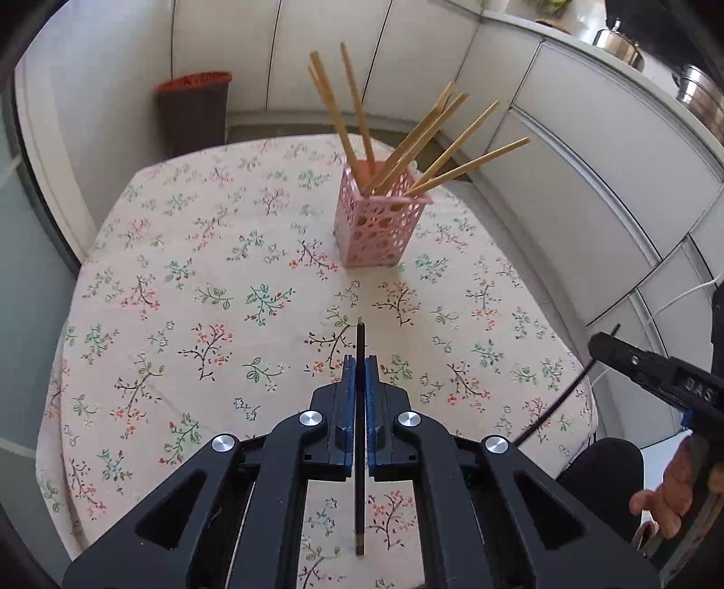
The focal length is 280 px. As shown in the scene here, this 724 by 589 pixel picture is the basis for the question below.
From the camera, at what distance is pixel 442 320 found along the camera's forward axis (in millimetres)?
302

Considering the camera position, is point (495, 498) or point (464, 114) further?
point (464, 114)

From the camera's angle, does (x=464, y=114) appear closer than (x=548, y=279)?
No

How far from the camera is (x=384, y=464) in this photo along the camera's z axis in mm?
63

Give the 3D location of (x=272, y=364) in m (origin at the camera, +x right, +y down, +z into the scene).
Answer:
(-0.079, 0.061, 0.234)

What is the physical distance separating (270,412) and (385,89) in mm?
1247

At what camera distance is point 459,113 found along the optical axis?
996 millimetres

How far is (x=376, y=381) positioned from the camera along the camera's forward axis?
0.320ft

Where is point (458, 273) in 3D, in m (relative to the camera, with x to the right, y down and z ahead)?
(0.126, -0.030, 0.351)

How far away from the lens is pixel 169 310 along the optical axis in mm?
234

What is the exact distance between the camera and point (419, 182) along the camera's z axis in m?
0.253

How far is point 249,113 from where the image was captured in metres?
0.906

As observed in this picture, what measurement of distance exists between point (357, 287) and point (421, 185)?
0.128m

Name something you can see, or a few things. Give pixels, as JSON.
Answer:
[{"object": "dark chopstick", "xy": [360, 362]}]

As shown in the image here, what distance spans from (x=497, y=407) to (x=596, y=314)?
2.049ft

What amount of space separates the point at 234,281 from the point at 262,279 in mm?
31

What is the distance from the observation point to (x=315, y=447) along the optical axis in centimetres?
6.9

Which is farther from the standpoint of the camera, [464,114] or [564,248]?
[464,114]
